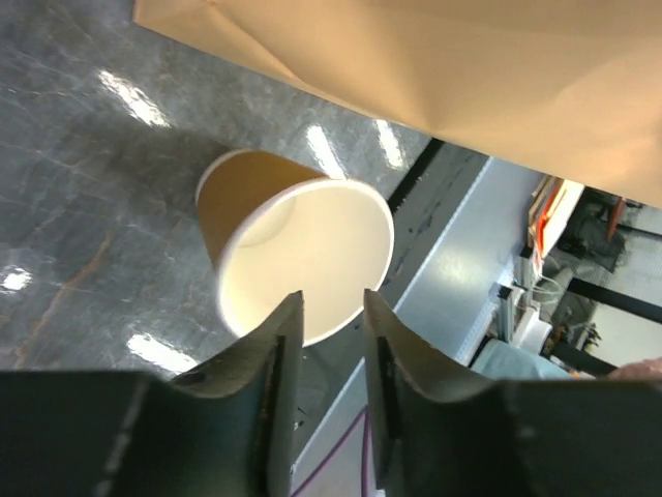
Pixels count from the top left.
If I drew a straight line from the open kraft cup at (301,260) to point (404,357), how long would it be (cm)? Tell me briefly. Around 14.7 centimetres.
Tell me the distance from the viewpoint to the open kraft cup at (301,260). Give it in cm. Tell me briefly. Roughly 23.0 centimetres.
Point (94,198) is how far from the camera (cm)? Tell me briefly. Roughly 19.6 centimetres from the viewpoint.
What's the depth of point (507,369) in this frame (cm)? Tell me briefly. Its depth is about 92.5 centimetres.
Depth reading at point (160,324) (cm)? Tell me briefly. It's roughly 24.9 centimetres from the lens.
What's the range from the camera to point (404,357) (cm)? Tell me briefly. Estimated at 8.7 centimetres.
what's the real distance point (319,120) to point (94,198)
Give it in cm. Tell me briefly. About 16.0 centimetres, straight-line.
